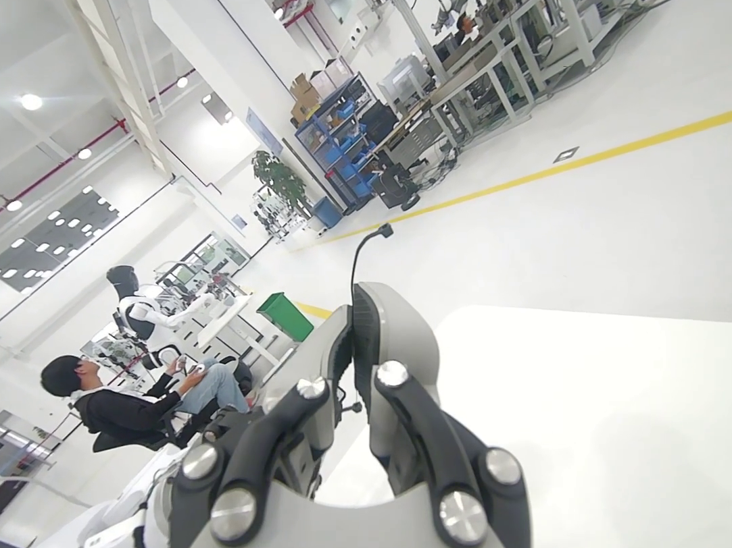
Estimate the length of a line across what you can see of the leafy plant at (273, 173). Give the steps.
Actual size ~ 132.9 cm
Edges: (254, 156), (309, 205)
Apparent size = sqrt((309 - 254)**2 + (205 - 156)**2) = 74 px
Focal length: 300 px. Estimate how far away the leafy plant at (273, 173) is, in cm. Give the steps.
Distance = focal length * actual size / apparent size = 300 * 132.9 / 74 = 538.8 cm
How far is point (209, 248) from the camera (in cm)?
591.9
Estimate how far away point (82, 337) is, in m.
5.17
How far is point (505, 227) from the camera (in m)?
1.88
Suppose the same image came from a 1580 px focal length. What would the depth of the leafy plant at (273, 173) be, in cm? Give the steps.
Distance = focal length * actual size / apparent size = 1580 * 132.9 / 74 = 2837.6 cm
